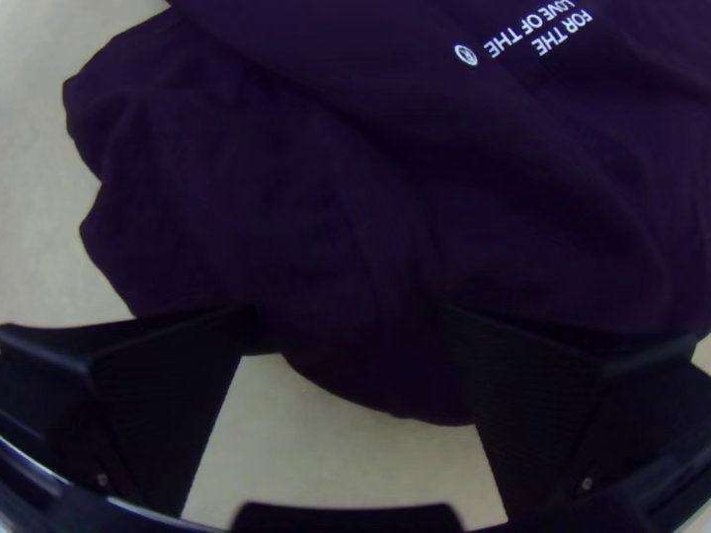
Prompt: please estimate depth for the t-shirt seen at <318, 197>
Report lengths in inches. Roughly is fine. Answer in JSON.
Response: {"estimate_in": 4}

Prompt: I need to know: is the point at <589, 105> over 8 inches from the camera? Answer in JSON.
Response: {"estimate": false}

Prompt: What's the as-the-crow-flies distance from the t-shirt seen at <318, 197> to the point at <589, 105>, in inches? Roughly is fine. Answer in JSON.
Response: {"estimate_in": 5}

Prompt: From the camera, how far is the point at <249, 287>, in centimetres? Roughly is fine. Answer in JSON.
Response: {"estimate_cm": 11}

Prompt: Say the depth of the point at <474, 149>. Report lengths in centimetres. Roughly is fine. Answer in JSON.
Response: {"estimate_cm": 10}

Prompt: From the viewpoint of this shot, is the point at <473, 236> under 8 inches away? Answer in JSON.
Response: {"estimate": true}

